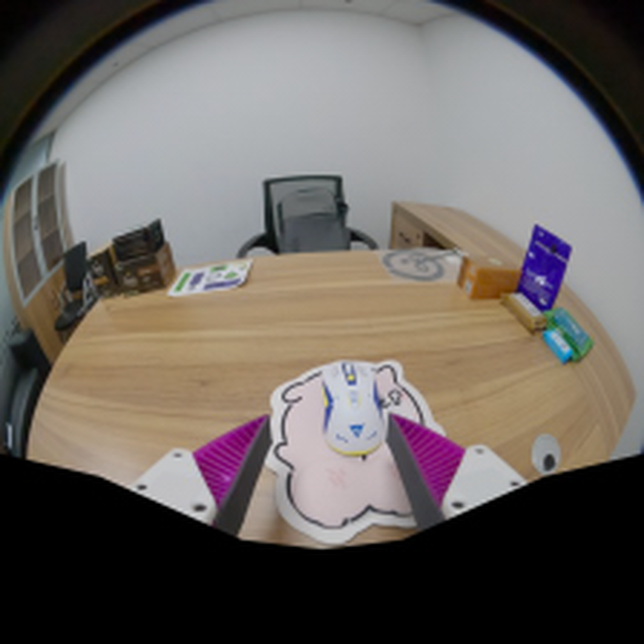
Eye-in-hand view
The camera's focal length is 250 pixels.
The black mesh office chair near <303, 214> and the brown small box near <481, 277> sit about 91.9 cm from each other.
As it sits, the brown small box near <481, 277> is 7.6 cm tall.
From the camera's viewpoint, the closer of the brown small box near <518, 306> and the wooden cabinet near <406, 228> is the brown small box.
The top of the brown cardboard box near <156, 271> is 8.0 cm above the tabletop.
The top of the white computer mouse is 4.4 cm above the tabletop.
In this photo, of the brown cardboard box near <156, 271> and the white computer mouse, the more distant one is the brown cardboard box.
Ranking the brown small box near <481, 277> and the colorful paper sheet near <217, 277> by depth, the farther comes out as the colorful paper sheet.
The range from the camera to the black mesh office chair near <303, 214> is 114.1 cm.
